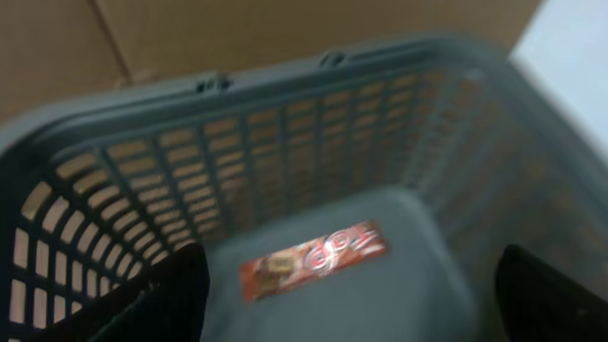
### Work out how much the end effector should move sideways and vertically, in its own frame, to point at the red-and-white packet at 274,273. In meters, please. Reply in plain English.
To line the gripper up with the red-and-white packet at 274,273 in its own frame, it should move 0.085 meters to the left and 0.266 meters down.

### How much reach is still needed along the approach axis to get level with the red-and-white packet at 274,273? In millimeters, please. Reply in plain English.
Depth-wise, along the approach, the red-and-white packet at 274,273 lies in front of the fingers by 248 millimeters.

